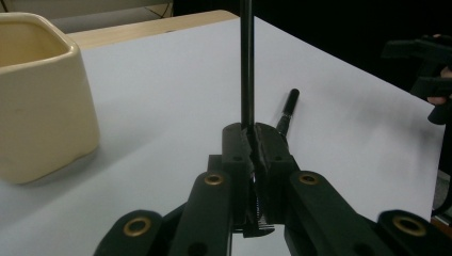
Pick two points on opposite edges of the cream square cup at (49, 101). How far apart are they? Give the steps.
True span ≈ 12.7 cm
Opposite edges: (49, 21), (49, 173)
Span in pixels = 173 − 21 = 152 px
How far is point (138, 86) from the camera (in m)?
0.32
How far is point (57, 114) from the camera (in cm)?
17.6
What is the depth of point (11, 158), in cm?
17.0
